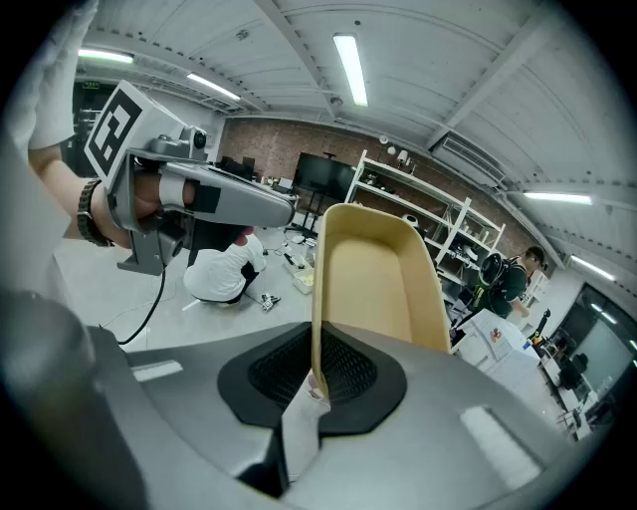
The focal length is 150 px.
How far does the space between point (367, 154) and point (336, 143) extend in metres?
0.692

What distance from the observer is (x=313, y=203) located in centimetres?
316.1

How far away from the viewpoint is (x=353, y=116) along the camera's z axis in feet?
7.885

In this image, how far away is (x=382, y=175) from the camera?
2.621 meters

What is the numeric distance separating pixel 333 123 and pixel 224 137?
3.524m

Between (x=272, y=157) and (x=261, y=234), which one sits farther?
(x=272, y=157)

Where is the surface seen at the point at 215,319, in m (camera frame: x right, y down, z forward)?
(-0.802, 0.529, 0.977)

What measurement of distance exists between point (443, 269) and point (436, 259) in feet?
2.203

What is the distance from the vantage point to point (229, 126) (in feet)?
11.167

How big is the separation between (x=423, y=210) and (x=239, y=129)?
16.538 ft

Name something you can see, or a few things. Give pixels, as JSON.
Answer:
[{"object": "tan container", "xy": [374, 275]}]

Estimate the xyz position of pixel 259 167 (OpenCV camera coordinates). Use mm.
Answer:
(-1525, -2146, 3431)

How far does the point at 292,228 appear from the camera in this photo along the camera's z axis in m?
3.259

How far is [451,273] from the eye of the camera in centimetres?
254.2

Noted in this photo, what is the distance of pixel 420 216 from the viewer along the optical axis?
2562 millimetres

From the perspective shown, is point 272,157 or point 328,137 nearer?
point 328,137

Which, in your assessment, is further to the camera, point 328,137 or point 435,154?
point 328,137

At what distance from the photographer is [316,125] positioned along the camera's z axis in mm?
2749
